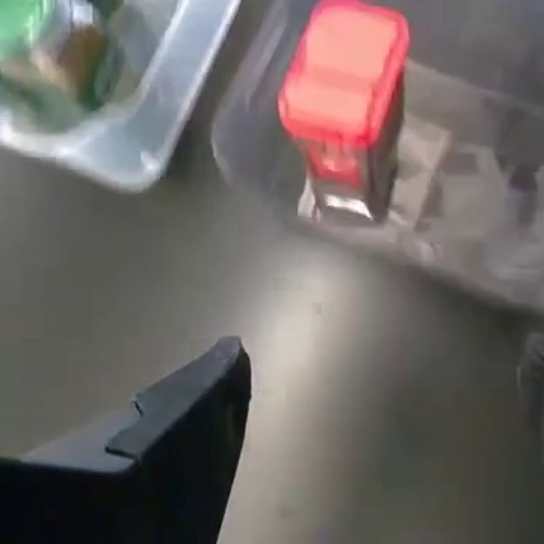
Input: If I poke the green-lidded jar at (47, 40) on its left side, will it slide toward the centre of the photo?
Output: yes
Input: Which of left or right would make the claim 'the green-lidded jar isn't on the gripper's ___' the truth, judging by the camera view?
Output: right
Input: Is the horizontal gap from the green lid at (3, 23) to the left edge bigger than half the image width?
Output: no
